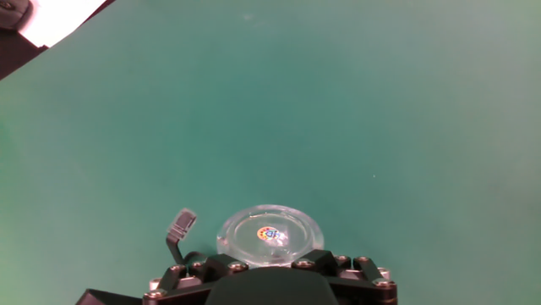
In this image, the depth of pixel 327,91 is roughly 0.466 m.
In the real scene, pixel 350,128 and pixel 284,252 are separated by 0.238 m, point to point.
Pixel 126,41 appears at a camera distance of 0.498 m.
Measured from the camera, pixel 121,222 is 0.412 m away.
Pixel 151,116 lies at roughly 0.458 m from the camera.
